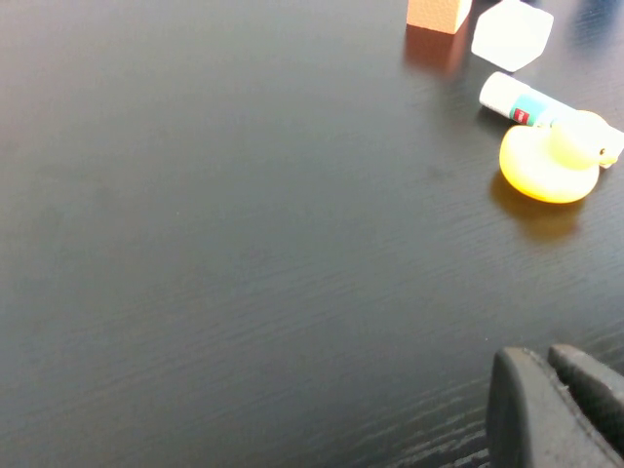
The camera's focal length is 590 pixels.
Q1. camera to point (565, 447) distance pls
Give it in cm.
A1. The depth is 8.0 cm.

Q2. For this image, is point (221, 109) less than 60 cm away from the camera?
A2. Yes.

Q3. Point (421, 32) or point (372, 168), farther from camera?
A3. My answer is point (421, 32).

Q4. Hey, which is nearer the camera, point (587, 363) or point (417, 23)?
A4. That would be point (587, 363).

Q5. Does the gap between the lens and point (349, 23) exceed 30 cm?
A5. Yes.

